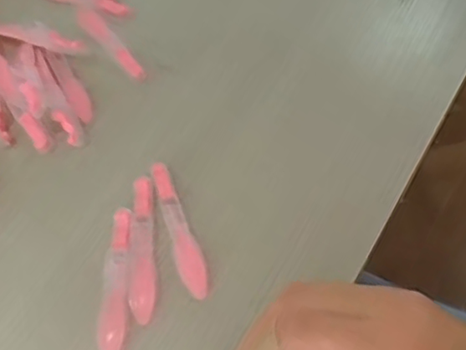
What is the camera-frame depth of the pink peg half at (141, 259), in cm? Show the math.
Edges: (143, 175), (142, 325)
Real size across the line of sight ≈ 7.8 cm
Apparent size = √((143 − 142)² + (325 − 175)²) = 150 px
Focal length ≈ 580 px
Distance = focal length × real size / apparent size = 580 × 7.8 / 150 = 30.2 cm
